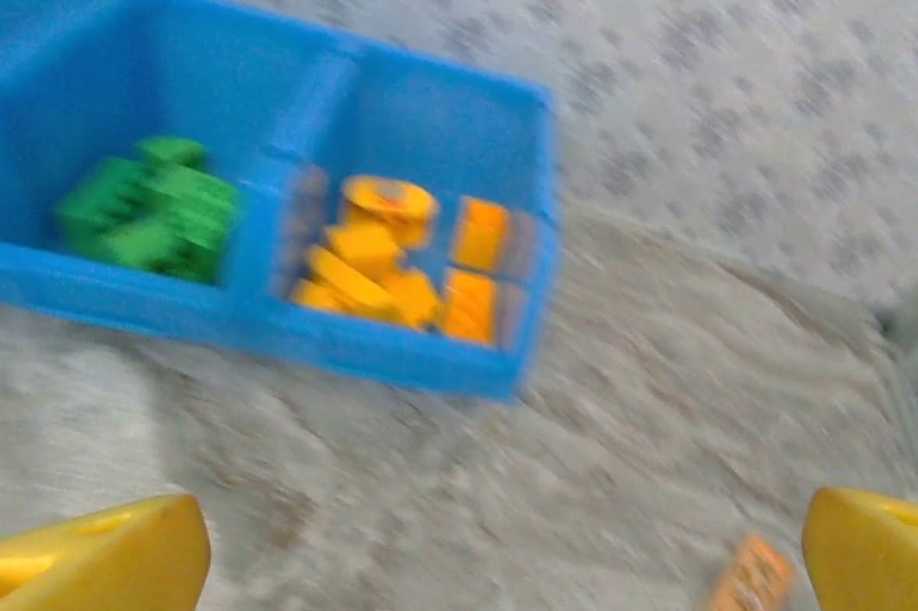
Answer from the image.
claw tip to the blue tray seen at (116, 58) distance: 44 centimeters
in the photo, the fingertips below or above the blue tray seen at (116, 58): below
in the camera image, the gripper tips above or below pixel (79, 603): above
